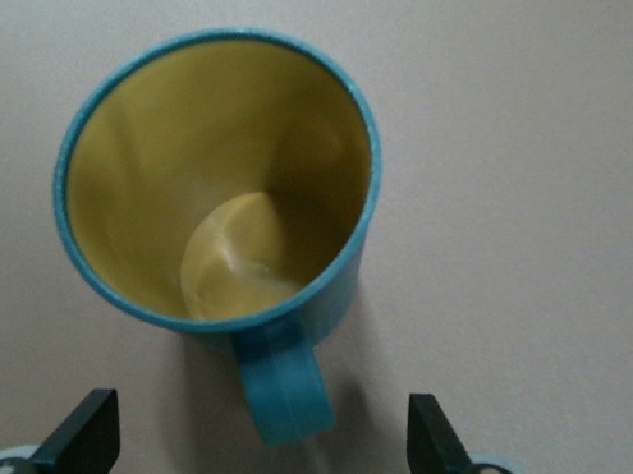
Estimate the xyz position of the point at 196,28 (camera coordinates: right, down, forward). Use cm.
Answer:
(-6.4, -11.1, 25.9)

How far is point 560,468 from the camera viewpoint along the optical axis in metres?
0.18

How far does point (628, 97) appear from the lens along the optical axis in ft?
0.76

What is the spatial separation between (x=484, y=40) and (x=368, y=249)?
0.12m

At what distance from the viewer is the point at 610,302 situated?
0.658ft

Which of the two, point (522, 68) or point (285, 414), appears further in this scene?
point (522, 68)

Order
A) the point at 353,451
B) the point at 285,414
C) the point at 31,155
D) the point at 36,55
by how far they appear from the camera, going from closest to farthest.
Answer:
the point at 285,414 < the point at 353,451 < the point at 31,155 < the point at 36,55

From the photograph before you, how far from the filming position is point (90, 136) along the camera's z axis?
129 mm

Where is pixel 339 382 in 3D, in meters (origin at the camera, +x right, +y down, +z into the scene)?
(0.009, 0.057, 0.194)

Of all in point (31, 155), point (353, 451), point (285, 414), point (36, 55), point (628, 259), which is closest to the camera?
point (285, 414)

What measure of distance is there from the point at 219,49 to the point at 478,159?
13.6 cm

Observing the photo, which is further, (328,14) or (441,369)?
(328,14)

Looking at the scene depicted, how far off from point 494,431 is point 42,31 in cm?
29.5

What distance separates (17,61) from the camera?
0.26 metres

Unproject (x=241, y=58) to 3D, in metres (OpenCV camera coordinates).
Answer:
(-0.021, -0.051, 0.138)

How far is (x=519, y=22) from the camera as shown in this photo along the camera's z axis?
0.25 meters

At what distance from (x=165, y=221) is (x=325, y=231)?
0.221 ft

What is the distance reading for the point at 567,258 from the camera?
0.21 m

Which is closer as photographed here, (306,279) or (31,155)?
(306,279)

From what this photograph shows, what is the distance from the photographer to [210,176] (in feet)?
0.63

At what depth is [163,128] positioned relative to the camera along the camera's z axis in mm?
153

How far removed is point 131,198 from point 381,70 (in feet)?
0.47

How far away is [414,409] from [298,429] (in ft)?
0.15
